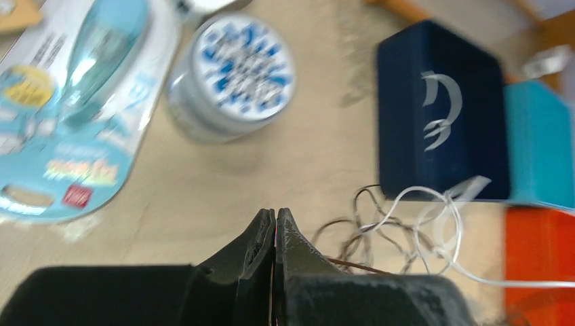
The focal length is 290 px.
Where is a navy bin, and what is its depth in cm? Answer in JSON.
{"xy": [440, 76], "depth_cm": 39.5}
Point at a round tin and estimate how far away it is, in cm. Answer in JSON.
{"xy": [232, 78], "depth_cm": 15.7}
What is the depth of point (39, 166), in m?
0.162
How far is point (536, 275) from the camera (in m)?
0.418
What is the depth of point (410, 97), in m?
0.283
